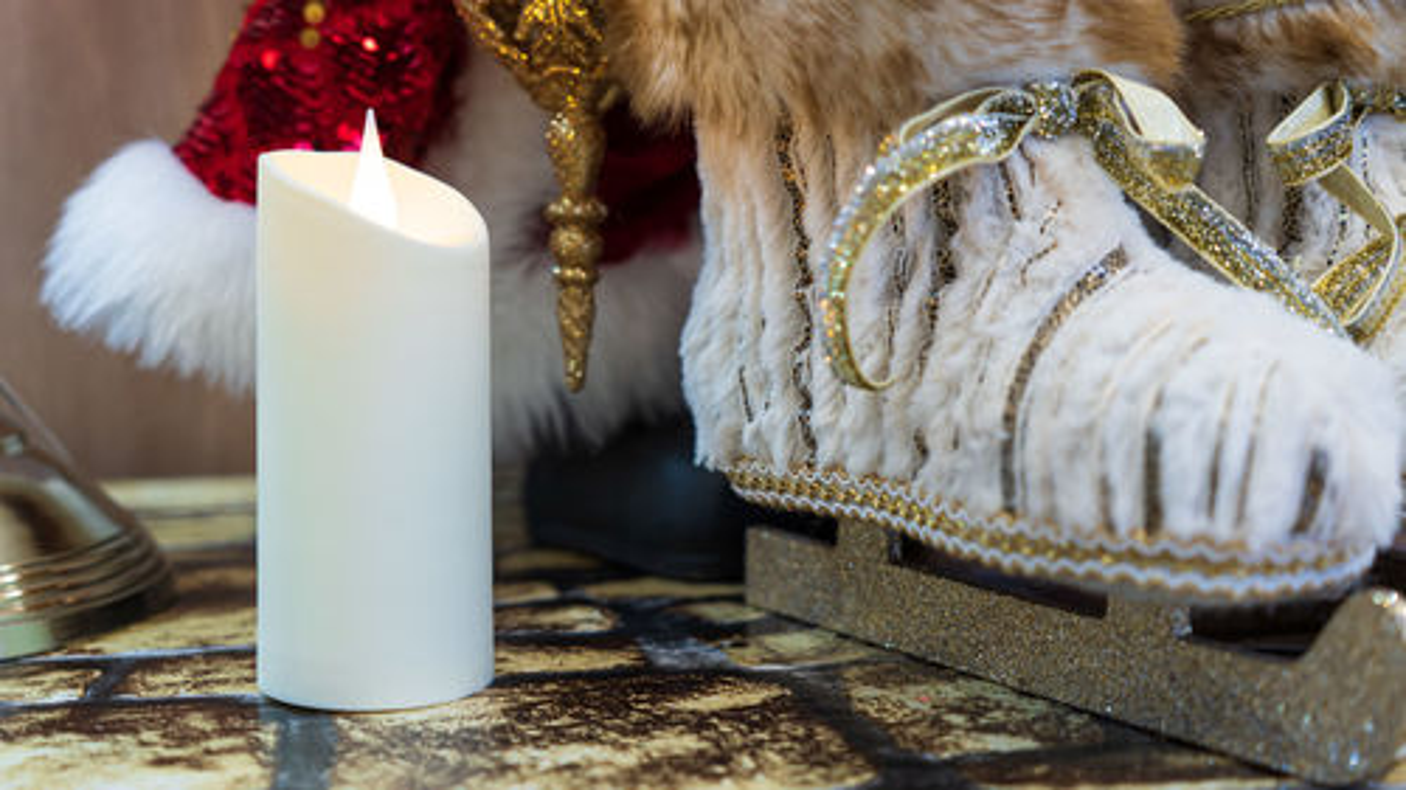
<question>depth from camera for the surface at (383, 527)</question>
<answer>0.608 m.</answer>
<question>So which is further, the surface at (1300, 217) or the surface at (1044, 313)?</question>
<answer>The surface at (1300, 217).</answer>
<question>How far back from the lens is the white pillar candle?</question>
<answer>0.605 m.</answer>
